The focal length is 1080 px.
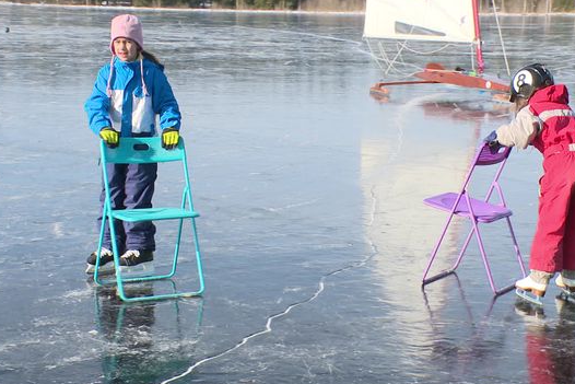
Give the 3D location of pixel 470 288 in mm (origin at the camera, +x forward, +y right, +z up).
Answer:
(6221, 1053, -553)

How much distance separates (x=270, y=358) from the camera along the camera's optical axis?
16.2 feet

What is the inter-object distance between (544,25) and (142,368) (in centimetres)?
5041

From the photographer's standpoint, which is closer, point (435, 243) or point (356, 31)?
point (435, 243)

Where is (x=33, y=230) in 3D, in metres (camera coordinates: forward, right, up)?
(7.40, -1.75, -0.26)

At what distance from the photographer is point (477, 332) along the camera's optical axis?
17.8 ft

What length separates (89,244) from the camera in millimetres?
7084

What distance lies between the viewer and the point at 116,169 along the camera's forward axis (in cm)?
636

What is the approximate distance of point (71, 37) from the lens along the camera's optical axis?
3161 centimetres

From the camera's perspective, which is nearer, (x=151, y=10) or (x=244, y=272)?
(x=244, y=272)

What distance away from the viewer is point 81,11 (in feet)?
198

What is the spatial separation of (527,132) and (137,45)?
2.26 meters

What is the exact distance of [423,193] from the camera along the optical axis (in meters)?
9.01

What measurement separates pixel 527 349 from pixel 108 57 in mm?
19683

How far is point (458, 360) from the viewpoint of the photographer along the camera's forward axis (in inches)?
196

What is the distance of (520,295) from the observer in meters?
5.96

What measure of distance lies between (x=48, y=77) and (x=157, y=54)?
7.26 m

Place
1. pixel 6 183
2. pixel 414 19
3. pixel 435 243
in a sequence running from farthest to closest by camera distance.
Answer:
pixel 414 19 > pixel 6 183 > pixel 435 243

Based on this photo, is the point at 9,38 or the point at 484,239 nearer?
the point at 484,239

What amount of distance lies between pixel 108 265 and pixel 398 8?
16.2 metres

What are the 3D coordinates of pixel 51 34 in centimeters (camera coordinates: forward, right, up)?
(3306, -723, 483)

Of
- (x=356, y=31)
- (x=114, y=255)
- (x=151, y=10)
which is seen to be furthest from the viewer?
(x=151, y=10)

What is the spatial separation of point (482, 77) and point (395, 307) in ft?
39.1
